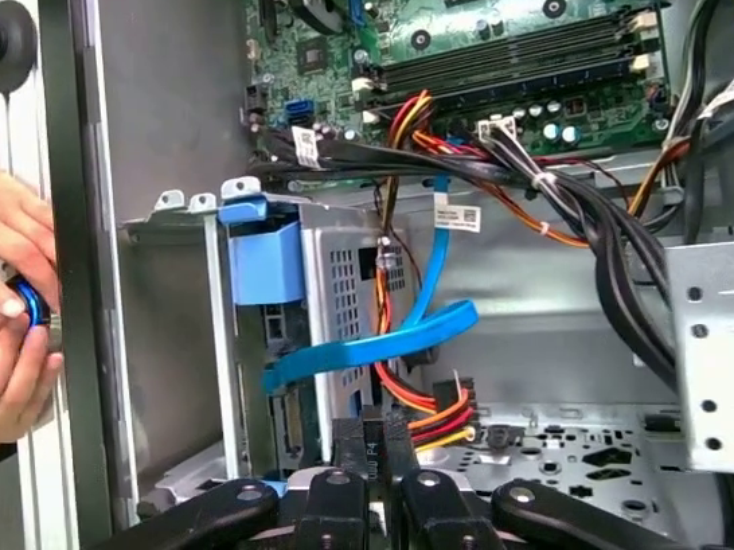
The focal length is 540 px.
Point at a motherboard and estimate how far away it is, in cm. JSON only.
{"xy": [510, 11], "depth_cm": 29.8}
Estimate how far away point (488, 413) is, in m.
0.32
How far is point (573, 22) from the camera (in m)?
0.28
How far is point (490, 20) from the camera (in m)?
0.30
